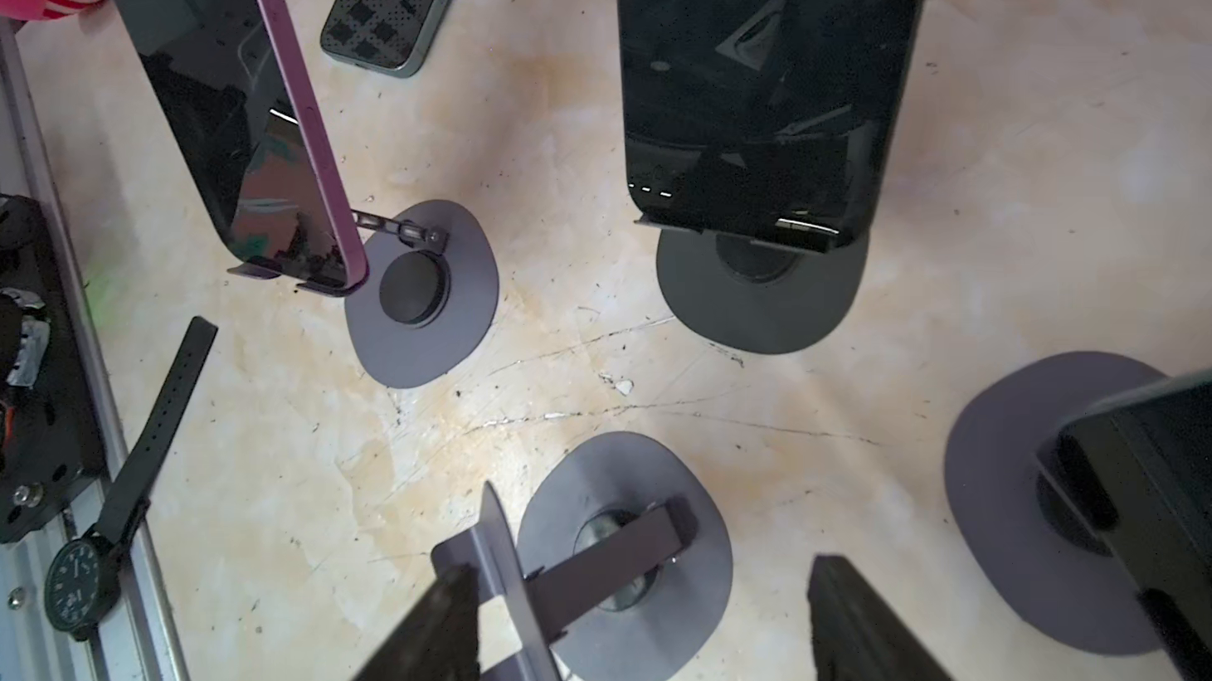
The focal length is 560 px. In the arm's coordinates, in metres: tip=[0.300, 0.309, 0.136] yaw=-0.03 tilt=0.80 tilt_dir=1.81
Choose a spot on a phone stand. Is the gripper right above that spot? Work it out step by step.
Phone stand: pixel (419, 313)
Where the gripper would land: (724, 534)
Error right in the picture ≈ -0.137 m
Error up in the picture ≈ 0.088 m
Picture right, in the arm's axes = (cos(yaw), sin(yaw)) = (cos(-0.03), sin(-0.03)) = (1.000, -0.030)
Picture up, in the arm's axes = (-sin(yaw), cos(yaw)) = (0.030, 1.000)
Move = error right * picture right + error up * picture up = -0.137 * (1.000, -0.030) + 0.088 * (0.030, 1.000) = (-0.134, 0.092) m
Target = tip + move = (0.300, 0.309) + (-0.134, 0.092) = (0.166, 0.401) m
Distance to move = sqrt((-0.134)^2 + 0.092^2) = 0.163 m
Lined up (within 0.02 m)? 0.163 >= 0.02, so no
